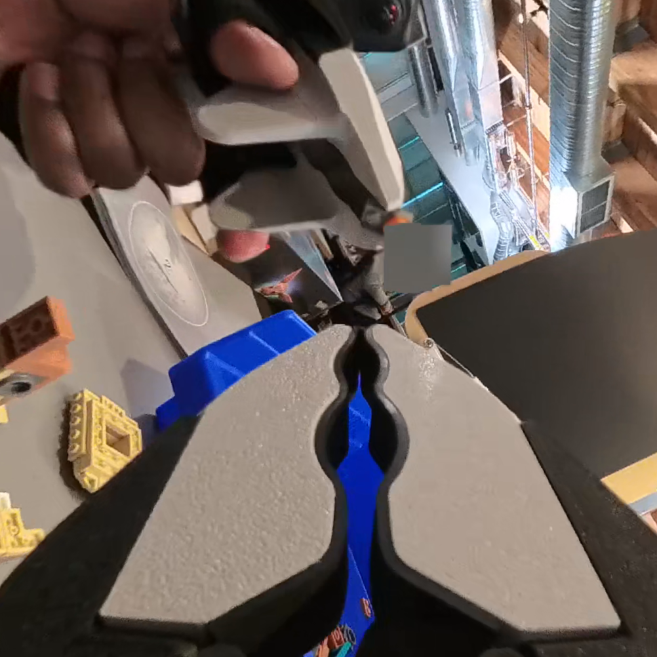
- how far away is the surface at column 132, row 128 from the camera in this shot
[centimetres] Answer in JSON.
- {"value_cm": 21.1}
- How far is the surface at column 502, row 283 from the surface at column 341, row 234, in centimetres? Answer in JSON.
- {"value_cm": 54.9}
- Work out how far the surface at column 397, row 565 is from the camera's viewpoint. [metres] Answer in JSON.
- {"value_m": 0.068}
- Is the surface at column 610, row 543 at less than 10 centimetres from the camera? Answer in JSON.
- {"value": true}
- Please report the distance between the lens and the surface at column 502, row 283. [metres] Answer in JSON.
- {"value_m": 0.717}
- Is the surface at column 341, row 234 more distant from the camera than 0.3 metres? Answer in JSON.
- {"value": false}
